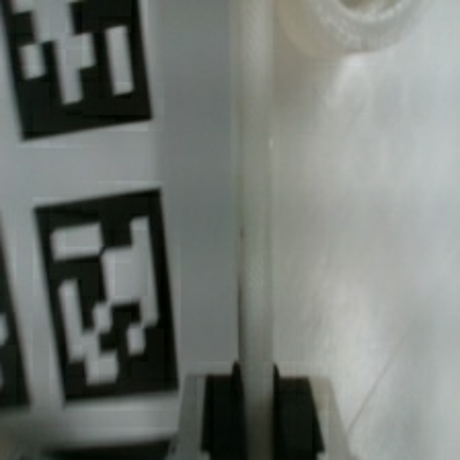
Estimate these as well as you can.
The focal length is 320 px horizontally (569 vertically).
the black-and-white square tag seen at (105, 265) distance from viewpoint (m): 0.12
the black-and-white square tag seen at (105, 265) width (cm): 5
